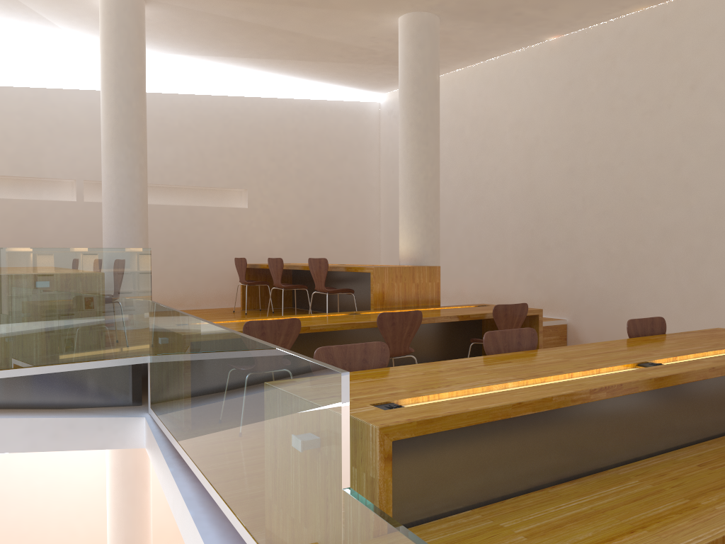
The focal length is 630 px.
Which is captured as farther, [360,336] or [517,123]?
[517,123]

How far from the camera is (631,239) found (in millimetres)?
6213

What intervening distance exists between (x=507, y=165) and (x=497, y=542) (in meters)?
6.37

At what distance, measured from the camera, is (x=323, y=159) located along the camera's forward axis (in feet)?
30.8

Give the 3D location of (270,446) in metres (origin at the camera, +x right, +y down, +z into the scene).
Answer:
(-0.32, 0.62, 2.22)

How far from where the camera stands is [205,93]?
854 cm

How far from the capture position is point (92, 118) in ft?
25.2

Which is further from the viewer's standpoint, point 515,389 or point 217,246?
point 217,246

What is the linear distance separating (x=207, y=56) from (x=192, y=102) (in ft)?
2.33

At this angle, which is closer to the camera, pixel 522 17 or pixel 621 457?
pixel 621 457

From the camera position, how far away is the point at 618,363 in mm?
2795

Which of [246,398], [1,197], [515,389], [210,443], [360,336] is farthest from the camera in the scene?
[1,197]

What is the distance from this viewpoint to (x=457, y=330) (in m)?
6.00

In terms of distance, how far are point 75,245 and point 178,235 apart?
126 cm

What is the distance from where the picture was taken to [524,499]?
6.70 feet

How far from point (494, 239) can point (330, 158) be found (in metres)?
2.98

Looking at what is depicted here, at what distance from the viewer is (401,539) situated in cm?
144

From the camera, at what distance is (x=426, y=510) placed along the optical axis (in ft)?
6.19

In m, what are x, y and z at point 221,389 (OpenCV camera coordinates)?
(-0.62, 0.52, 2.79)

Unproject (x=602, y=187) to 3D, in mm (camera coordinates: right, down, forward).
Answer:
(2475, -874, 6485)

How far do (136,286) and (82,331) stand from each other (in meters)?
0.47

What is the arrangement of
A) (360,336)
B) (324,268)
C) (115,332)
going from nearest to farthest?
(115,332) < (360,336) < (324,268)

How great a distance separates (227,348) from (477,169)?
5972 mm
